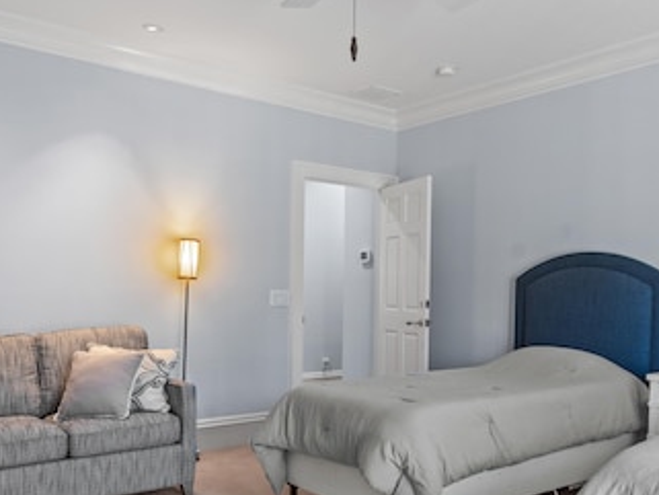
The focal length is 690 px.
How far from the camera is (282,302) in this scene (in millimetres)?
5538

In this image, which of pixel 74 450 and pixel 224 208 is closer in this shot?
pixel 74 450

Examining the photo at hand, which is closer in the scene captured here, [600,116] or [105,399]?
[105,399]

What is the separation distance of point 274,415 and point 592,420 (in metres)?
1.73

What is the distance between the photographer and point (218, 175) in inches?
208

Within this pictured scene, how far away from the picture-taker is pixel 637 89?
4.33 meters

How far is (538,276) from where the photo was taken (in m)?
4.81

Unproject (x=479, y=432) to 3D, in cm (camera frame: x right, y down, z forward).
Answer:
(70, 86, 308)

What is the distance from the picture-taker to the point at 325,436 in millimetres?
3328

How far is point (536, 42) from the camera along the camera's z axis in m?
4.33

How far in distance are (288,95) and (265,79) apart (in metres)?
0.25

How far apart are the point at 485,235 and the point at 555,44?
154 centimetres

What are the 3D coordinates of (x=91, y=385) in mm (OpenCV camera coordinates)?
(-1300, 771, 3902)

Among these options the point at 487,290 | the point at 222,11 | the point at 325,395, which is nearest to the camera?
the point at 325,395

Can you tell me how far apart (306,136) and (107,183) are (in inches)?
65.1

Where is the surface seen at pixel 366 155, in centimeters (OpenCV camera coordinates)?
(34, -79, 607)

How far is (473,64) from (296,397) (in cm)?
263

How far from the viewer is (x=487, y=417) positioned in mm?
3149

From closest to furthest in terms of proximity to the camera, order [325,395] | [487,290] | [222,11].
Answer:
[325,395]
[222,11]
[487,290]

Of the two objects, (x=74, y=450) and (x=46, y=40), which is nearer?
(x=74, y=450)

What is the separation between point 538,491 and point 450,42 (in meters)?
2.74

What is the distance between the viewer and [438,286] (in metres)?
5.71

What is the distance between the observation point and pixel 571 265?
457cm
